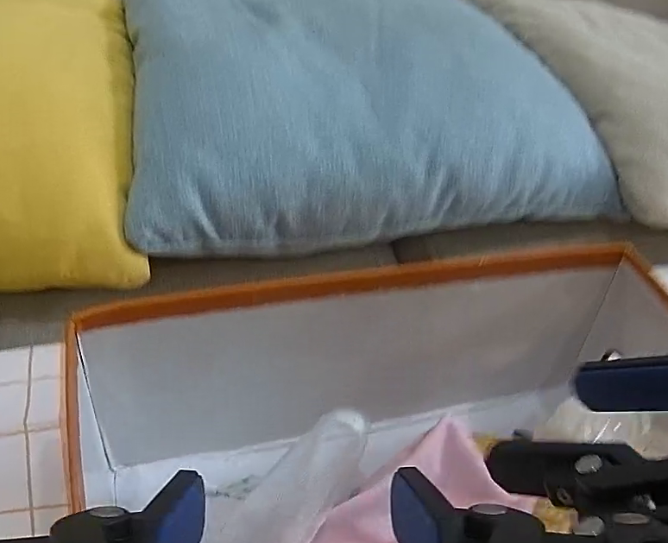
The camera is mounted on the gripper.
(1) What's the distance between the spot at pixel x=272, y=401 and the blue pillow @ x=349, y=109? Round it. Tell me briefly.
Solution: Estimated: 24 cm.
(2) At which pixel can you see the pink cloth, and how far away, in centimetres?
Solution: x=365, y=539, 23 cm
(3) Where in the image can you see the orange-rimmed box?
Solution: x=349, y=283
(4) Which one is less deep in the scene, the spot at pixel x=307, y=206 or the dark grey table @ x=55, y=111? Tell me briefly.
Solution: The camera can't see the dark grey table from here.
